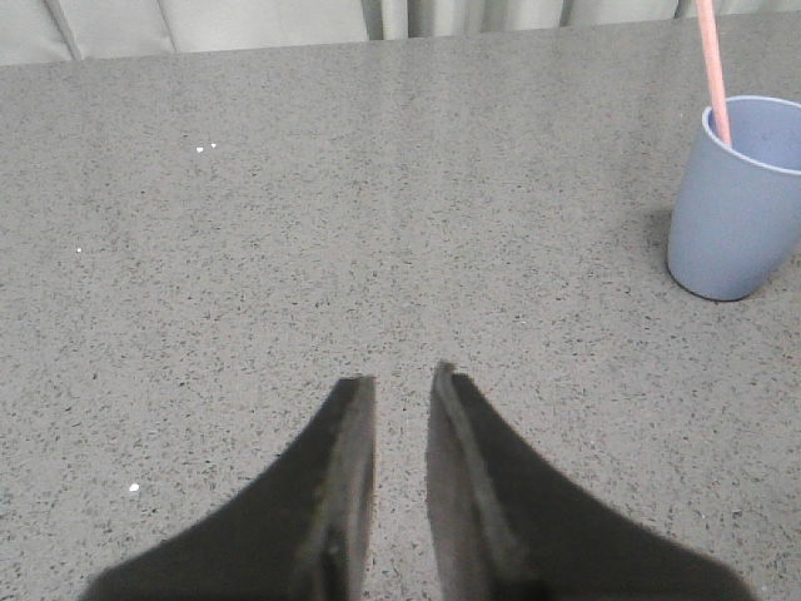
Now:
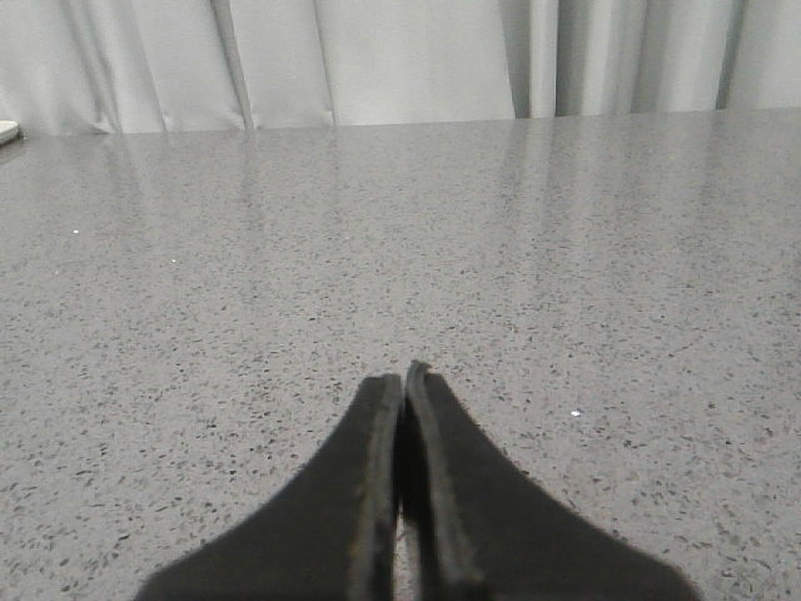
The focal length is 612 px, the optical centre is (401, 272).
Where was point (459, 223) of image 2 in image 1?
[313, 227]
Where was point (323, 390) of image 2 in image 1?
[199, 471]
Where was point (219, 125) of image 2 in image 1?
[41, 57]
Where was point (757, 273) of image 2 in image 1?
[555, 287]
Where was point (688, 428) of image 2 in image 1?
hidden
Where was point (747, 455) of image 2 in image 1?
hidden
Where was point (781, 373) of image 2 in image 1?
[554, 410]
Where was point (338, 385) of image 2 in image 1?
[212, 463]
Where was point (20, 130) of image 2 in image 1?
out of view
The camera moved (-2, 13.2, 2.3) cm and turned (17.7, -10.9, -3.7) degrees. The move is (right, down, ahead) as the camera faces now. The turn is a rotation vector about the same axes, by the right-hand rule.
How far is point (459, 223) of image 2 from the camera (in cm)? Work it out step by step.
Same point in image 1: (313, 227)
Lens distortion: small
Without the rotation = (313, 227) rotated by (-17.7, 10.9, 3.7) degrees = (427, 417)
Parallax in y = 417 - 223 = 194 px
Pixels from centre = 417 - 272 = 145 px
Depth = (focal length · move down - pixels from centre · move ahead) / parallax = (612 · 13.2 - 145 · 2.3) / 194 = (8078.4 - 333.5) / 194 = 7744.9 / 194 = 39.9 cm
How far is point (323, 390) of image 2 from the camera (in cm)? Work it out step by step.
Same point in image 1: (199, 471)
Lens distortion: small
Without the rotation = (199, 471) rotated by (-17.7, 10.9, 3.7) degrees = (281, 683)
Parallax in y = 683 - 390 = 293 px
Pixels from centre = 683 - 272 = 411 px
Depth = (focal length · move down - pixels from centre · move ahead) / parallax = (612 · 13.2 - 411 · 2.3) / 293 = (8078.4 - 945.3) / 293 = 7133.1 / 293 = 24.3 cm
